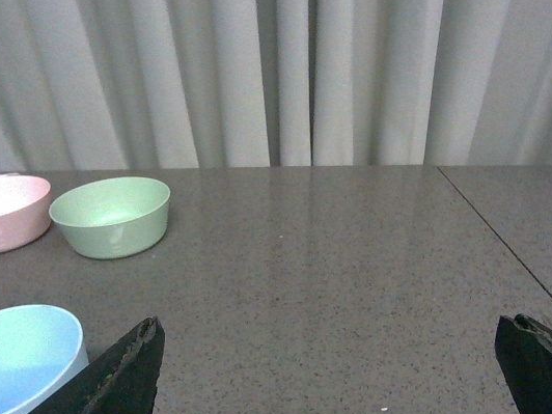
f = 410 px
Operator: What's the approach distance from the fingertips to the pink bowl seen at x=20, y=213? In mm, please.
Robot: 286 millimetres
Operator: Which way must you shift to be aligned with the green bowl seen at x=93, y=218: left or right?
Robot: left
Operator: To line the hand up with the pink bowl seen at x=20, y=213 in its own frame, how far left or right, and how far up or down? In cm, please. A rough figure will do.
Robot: left by 27 centimetres, down by 12 centimetres
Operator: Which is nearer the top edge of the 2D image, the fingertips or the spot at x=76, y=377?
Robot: the fingertips
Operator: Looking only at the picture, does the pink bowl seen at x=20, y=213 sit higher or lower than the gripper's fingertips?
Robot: higher
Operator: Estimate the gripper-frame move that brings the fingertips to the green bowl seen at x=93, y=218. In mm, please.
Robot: left by 224 millimetres, down by 148 millimetres, forward by 332 millimetres
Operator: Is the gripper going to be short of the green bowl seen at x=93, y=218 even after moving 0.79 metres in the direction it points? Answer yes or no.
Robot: no
